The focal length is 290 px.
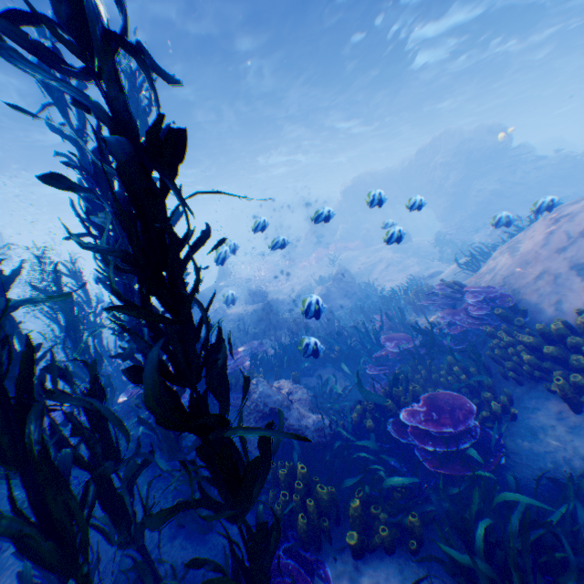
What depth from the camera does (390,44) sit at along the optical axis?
1506cm

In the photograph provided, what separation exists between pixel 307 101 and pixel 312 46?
18.9 feet

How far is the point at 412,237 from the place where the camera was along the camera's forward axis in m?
34.2

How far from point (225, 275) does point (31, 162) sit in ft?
48.4

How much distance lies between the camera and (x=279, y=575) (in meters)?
3.52

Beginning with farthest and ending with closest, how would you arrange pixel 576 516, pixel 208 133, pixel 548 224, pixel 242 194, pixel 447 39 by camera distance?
1. pixel 242 194
2. pixel 208 133
3. pixel 447 39
4. pixel 548 224
5. pixel 576 516

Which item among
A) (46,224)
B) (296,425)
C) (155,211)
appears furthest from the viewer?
(46,224)

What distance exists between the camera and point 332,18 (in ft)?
40.5

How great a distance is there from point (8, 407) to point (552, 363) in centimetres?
744

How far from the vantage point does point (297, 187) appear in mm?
52344

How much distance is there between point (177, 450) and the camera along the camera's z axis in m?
3.80

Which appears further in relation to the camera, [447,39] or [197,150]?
[197,150]

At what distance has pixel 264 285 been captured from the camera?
1139 inches

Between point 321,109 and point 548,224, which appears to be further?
point 321,109

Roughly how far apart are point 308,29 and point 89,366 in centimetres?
1599

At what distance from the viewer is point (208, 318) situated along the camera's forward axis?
2.05m

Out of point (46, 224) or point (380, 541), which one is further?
point (46, 224)

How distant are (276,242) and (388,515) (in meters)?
6.21

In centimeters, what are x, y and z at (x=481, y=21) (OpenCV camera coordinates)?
(960, -1372, 1481)

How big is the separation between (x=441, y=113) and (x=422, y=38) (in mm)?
15583

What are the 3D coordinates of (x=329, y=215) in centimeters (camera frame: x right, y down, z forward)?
(82, -164, 629)

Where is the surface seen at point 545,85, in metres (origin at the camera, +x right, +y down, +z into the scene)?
(23.03, -18.80, 26.56)

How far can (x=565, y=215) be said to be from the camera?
22.7 ft
